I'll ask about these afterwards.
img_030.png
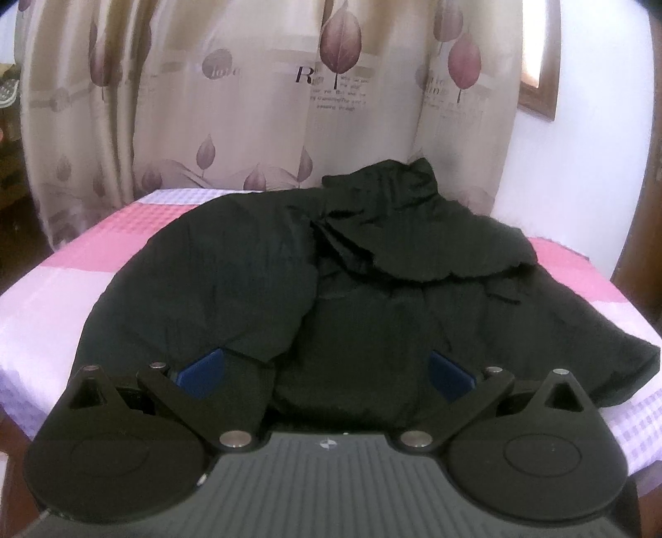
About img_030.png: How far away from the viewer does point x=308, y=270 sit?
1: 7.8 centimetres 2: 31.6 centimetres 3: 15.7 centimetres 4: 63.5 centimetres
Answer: 2
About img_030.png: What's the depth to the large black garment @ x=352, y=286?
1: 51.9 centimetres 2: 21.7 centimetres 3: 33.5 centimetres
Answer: 3
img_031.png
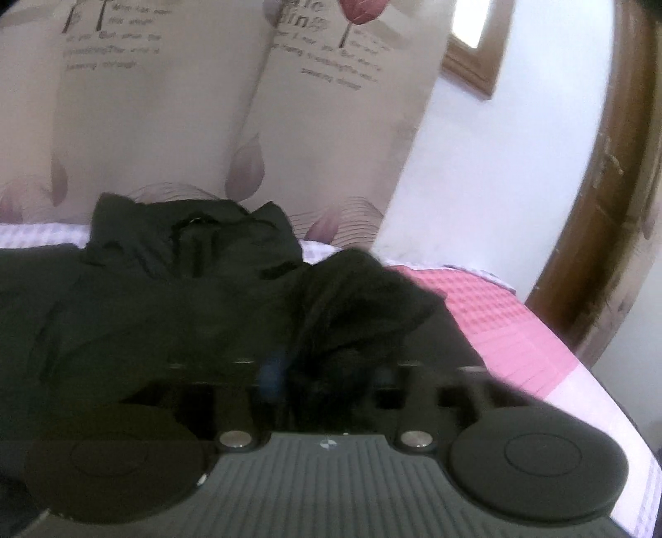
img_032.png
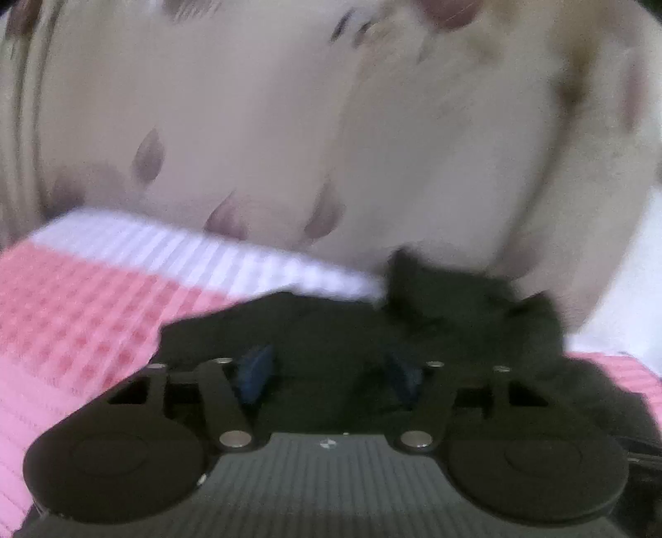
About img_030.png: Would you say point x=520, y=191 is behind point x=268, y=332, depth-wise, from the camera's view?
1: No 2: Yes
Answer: 2
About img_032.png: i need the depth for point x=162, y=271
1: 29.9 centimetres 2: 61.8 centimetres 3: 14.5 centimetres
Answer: 1
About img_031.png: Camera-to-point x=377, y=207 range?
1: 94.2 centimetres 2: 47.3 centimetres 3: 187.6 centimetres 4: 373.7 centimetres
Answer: 2
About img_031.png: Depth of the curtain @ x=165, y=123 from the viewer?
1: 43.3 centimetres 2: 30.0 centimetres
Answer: 2
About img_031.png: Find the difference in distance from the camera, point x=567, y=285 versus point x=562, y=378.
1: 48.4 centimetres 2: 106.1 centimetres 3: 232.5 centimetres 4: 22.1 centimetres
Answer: 1
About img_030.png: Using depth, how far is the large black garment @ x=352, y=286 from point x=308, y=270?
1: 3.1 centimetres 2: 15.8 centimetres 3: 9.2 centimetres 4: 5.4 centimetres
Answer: 4
